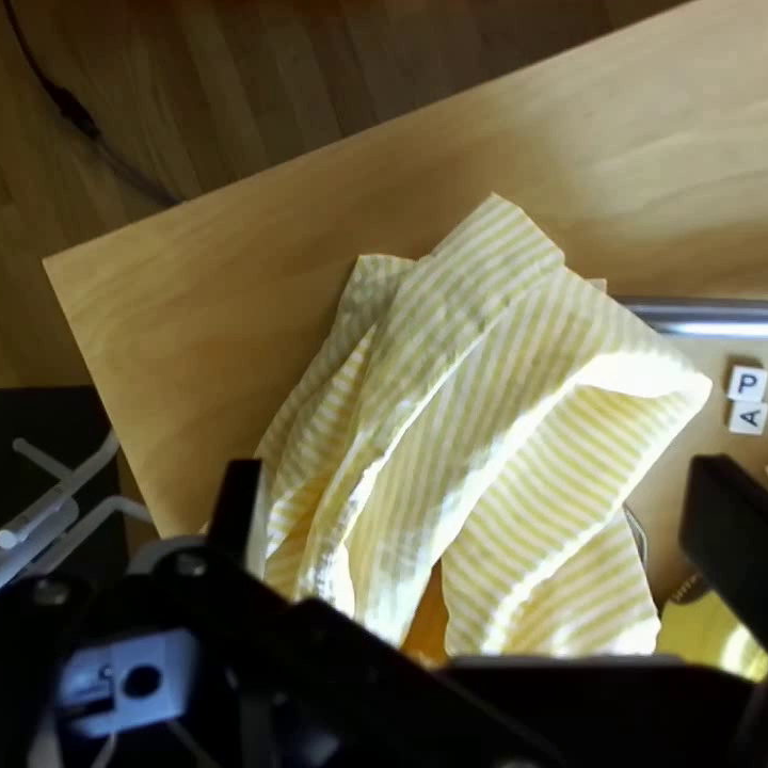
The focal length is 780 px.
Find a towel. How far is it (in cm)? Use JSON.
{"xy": [485, 409], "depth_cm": 36.2}
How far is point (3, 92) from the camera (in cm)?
119.9
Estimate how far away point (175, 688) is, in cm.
11.5
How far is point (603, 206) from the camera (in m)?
0.424
